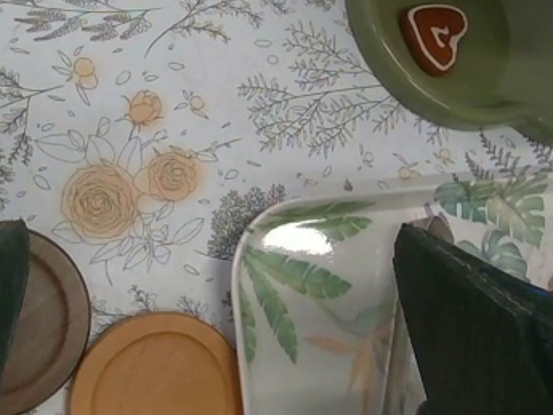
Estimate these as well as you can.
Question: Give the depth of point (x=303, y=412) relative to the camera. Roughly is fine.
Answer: 344 millimetres

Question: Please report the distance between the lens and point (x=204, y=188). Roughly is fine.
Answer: 340 millimetres

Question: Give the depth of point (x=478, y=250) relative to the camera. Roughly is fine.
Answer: 401 millimetres

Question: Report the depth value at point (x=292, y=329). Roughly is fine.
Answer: 347 millimetres

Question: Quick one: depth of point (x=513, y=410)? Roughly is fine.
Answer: 97 millimetres

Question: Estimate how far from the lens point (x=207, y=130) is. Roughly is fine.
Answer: 344 millimetres

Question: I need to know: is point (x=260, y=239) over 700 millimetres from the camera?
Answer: no

